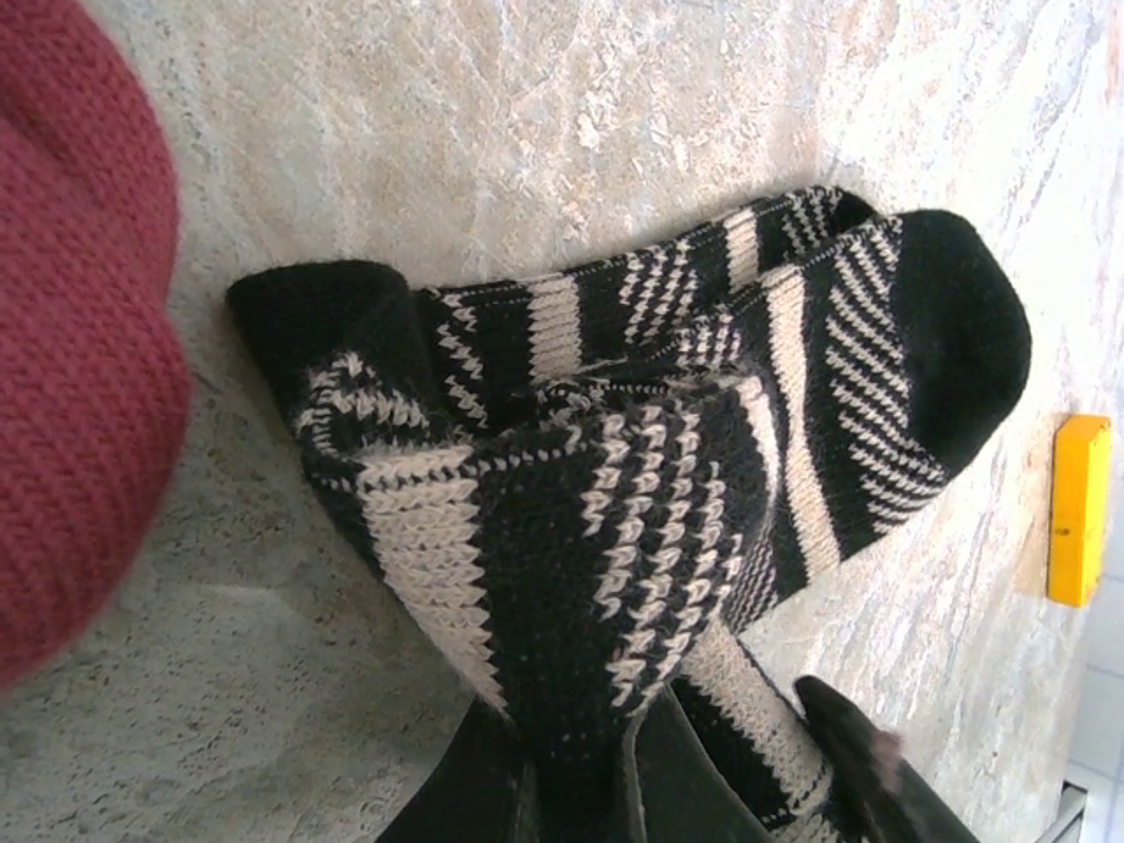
For the yellow block and the knit at (95,381), whose distance to the camera is larger? Answer in a sentence. I think the yellow block.
How much does the yellow block measure along its longest side? Tell me briefly. Approximately 9.5 cm.
Calculate the distance from the yellow block at (1079,513) to the knit at (95,381). Tell me briefly. Approximately 39.1 cm.
